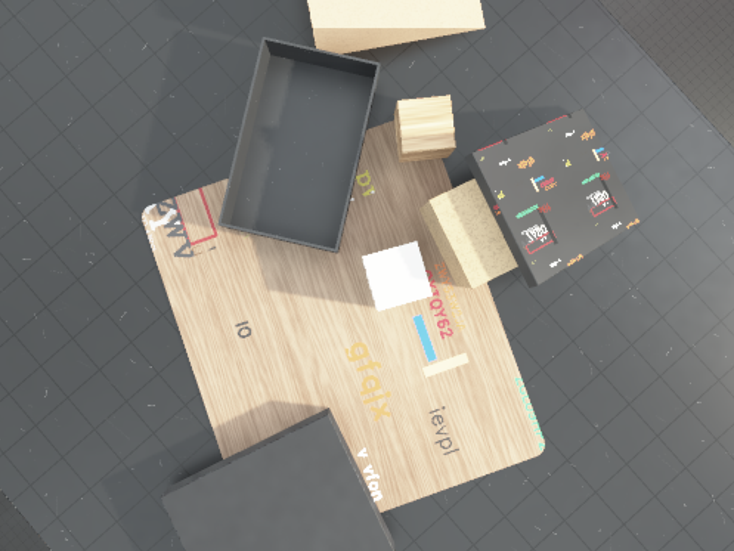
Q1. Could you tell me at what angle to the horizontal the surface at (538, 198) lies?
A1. roughly 31 deg

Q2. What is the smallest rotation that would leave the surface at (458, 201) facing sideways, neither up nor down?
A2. roughly 90 deg

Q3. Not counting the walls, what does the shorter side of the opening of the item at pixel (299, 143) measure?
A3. roughly 10.2 cm

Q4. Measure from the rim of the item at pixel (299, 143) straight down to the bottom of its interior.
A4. roughly 3.7 cm

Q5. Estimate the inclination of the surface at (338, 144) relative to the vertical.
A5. roughly 90 deg

